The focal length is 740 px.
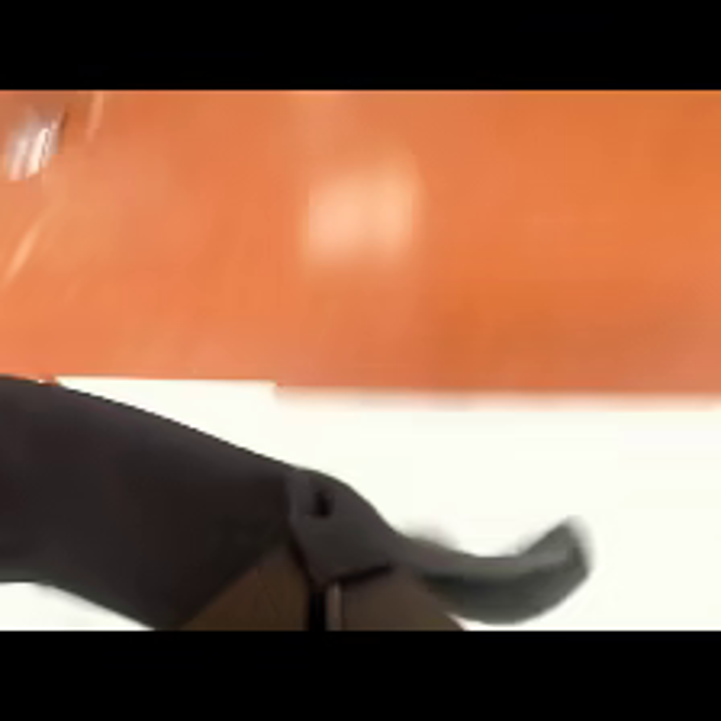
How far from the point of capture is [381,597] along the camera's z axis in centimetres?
14.5

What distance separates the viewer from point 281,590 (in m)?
0.15

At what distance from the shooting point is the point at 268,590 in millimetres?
148

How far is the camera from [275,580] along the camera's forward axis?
153 millimetres

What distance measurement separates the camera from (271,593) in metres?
0.15
